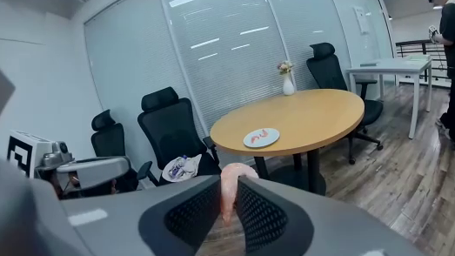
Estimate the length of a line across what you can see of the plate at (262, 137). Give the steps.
True span ≈ 15.3 cm
Edge pixels: (243, 142), (279, 134)
Apparent span = √((279 − 243)² + (142 − 134)²) = 37 px
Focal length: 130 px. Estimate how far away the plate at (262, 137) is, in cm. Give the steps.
Depth = focal length × true span / apparent span = 130 × 15.3 / 37 = 53.8 cm
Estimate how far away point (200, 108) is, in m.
1.300
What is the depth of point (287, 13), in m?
1.188
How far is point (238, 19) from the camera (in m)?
1.168
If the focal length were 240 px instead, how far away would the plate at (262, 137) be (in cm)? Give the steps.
Depth = focal length × true span / apparent span = 240 × 15.3 / 37 = 99.2 cm
